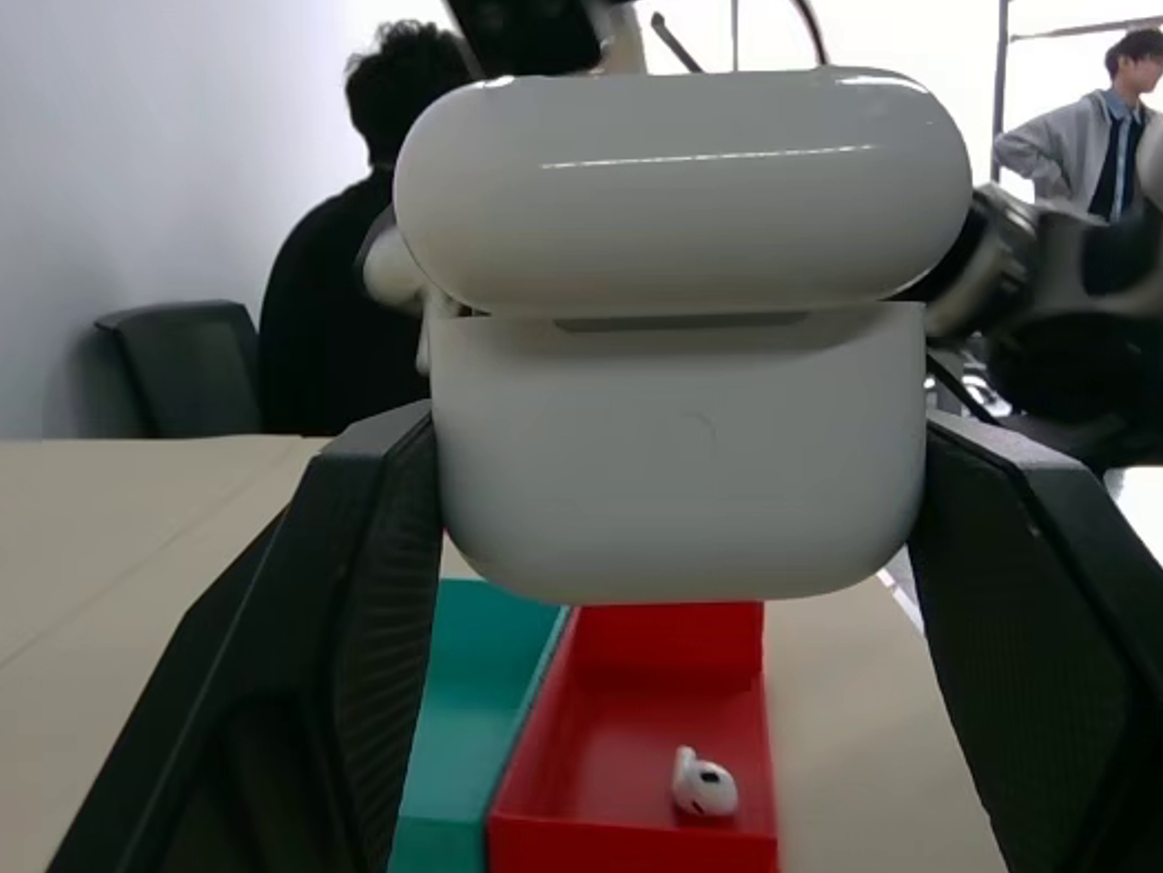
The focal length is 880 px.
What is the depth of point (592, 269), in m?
0.08
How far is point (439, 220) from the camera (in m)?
0.08
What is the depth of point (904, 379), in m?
0.09
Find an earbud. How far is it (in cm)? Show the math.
Pixel: (705, 792)
Edge pixels: (672, 782), (734, 782)
Apparent size = 734 - 672 = 62 px
Actual size ≈ 2.2 cm
Distance from the camera = focal length · actual size / apparent size = 880 · 2.2 / 62 = 31.2 cm
